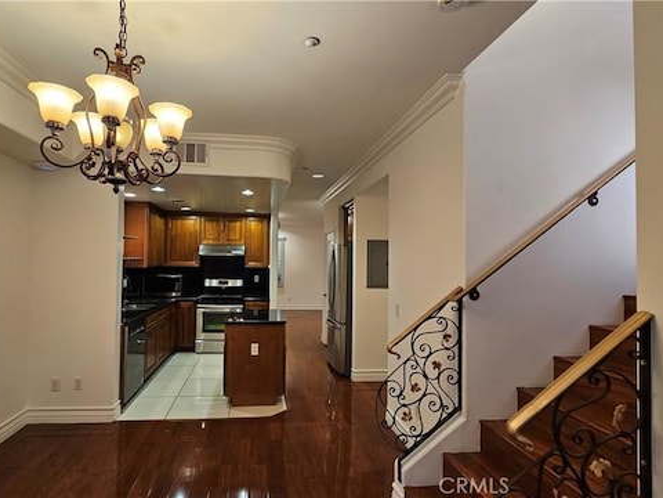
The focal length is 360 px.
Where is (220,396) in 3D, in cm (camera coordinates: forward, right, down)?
(411, -131, 171)

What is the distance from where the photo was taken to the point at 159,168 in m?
2.07

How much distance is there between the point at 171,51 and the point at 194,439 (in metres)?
3.04

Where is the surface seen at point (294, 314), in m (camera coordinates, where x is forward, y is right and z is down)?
(10.67, -1.14, 1.94)

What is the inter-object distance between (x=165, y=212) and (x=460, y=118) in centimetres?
521

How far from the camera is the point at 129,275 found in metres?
5.85

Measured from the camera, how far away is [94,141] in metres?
1.64

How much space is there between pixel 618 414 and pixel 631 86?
7.83 ft

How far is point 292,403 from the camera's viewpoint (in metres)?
4.04

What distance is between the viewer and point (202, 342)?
5.94 m

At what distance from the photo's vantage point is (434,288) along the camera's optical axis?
9.23 ft

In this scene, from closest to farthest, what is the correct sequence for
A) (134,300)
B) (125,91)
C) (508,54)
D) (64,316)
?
(125,91)
(508,54)
(64,316)
(134,300)

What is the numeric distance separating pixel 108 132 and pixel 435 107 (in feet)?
7.18

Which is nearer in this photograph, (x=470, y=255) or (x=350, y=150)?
(x=470, y=255)

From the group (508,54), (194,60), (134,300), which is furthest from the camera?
(134,300)

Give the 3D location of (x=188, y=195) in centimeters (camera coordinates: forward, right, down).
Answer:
(469, -194, -72)

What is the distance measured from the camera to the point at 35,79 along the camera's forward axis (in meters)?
2.29

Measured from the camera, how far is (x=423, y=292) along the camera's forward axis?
297 cm

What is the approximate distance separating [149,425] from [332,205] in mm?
4112

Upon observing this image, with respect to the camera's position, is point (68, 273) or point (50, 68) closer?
point (50, 68)

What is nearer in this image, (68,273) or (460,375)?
(460,375)

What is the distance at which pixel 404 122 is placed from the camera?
3.14 metres

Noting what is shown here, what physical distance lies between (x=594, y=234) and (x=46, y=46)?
3.63 meters
